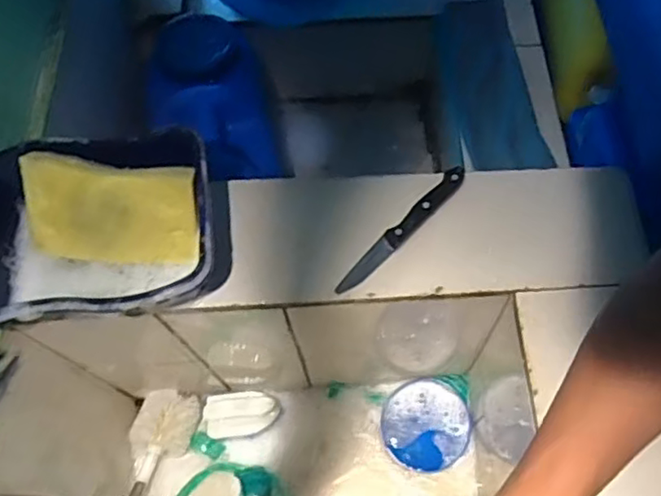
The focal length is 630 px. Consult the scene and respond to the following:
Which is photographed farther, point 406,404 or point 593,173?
point 406,404

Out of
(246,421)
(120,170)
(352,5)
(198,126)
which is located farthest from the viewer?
(352,5)

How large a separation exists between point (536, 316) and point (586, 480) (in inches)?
8.05

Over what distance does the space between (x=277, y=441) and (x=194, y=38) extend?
1.906 ft

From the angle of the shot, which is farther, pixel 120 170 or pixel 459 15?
pixel 459 15

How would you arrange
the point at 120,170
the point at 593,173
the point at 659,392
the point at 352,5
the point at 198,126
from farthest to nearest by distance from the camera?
the point at 352,5 → the point at 198,126 → the point at 593,173 → the point at 120,170 → the point at 659,392

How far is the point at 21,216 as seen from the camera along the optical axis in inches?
23.80

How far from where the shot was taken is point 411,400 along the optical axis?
34.63 inches

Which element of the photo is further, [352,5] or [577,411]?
[352,5]

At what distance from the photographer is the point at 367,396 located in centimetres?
90.4

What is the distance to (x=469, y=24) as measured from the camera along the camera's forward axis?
94.9 cm

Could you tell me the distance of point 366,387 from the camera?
0.91 metres

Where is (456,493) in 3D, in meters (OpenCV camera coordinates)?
(0.175, 0.338, 0.853)

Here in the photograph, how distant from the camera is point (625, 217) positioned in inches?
24.01

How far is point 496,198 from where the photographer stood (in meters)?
0.62

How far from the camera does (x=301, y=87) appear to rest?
1.12m

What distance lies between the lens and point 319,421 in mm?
888

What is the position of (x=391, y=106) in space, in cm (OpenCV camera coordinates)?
(11.2, -25.6, 111.7)

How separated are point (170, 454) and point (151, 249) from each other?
39.8 cm

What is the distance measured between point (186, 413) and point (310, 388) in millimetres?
169

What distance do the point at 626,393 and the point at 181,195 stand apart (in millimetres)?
380

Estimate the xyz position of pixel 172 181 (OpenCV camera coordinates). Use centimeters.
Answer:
(-13.0, -5.6, 54.2)

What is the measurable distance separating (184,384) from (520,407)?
46.8 cm
